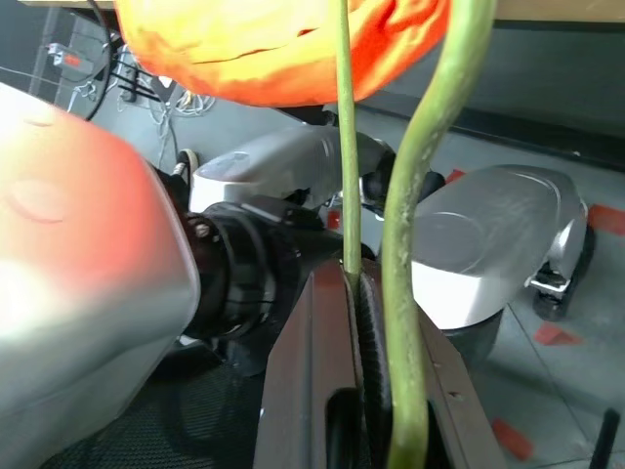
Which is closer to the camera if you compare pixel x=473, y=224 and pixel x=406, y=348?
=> pixel x=406, y=348
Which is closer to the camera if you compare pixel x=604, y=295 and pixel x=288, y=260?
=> pixel x=288, y=260
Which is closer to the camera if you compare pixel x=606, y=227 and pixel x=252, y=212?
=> pixel x=252, y=212
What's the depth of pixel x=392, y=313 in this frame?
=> 6.3 centimetres
